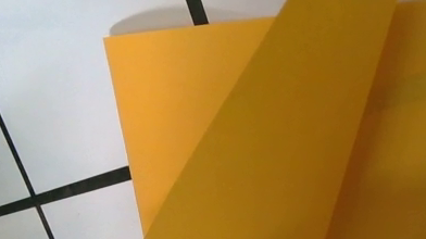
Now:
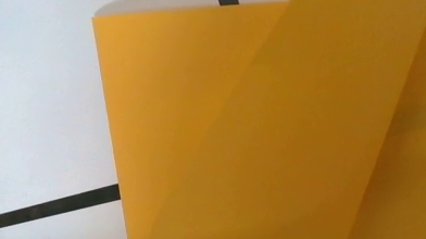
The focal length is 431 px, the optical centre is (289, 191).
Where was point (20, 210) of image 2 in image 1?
[58, 188]
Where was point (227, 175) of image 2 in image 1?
[203, 158]
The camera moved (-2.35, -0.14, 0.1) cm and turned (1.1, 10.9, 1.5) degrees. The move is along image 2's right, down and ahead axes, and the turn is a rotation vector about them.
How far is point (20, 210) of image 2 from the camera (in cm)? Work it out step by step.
In image 1: (58, 188)
Lens distortion: small
Corrected for the turn = (58, 188) rotated by (-1.1, -10.9, -1.5) degrees = (-61, 204)
Disparity in x = -61 - 20 = -81 px
Pixels from centre = -61 - 289 = -350 px
Depth = (focal length · move right - pixels from centre · move ahead) / disparity = (431 · (-2.35) - (-350) · 0.1) / (-81) = (-1012.85 - (-35)) / (-81) = -977.85 / (-81) = 12.1 cm
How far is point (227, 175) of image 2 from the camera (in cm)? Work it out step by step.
In image 1: (203, 158)
Lens distortion: small
Corrected for the turn = (203, 158) rotated by (-1.1, -10.9, -1.5) degrees = (113, 168)
Disparity in x = 113 - 227 = -114 px
Pixels from centre = 113 - 289 = -176 px
Depth = (focal length · move right - pixels from centre · move ahead) / disparity = (431 · (-2.35) - (-176) · 0.1) / (-114) = (-1012.85 - (-17.6)) / (-114) = -995.25 / (-114) = 8.7 cm
